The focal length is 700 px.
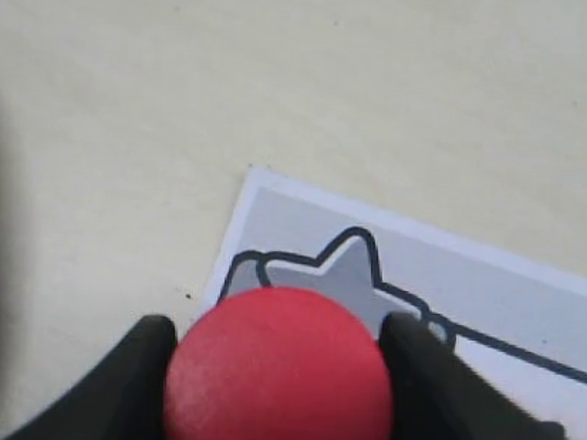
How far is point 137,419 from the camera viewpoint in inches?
3.44

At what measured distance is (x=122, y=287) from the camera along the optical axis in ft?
0.542

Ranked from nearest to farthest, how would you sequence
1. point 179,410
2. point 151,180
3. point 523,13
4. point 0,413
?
point 179,410
point 0,413
point 151,180
point 523,13

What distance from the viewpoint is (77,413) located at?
82 millimetres

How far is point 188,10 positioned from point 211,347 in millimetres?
120

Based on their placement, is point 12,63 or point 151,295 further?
point 12,63

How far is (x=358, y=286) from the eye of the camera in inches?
6.57

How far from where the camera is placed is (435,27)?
0.633 ft

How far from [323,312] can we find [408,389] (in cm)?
1.7

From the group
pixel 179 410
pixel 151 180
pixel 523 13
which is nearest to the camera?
pixel 179 410

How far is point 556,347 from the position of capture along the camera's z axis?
0.163 m

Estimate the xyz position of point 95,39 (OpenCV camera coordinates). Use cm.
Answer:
(-5.4, -5.0, 18.9)

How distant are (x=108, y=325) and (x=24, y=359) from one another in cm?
2.0

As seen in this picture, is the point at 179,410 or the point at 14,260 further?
the point at 14,260

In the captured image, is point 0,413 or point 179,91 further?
point 179,91

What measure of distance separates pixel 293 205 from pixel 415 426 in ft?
0.278

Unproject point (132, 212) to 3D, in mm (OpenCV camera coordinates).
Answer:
(-40, -2, 172)

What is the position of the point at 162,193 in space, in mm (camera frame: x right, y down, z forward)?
(-33, -7, 174)

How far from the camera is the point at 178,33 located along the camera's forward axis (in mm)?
190

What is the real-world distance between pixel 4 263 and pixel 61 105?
4.4cm

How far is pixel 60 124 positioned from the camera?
0.180m

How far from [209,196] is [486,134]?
0.237 feet

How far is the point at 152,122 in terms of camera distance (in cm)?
18.1
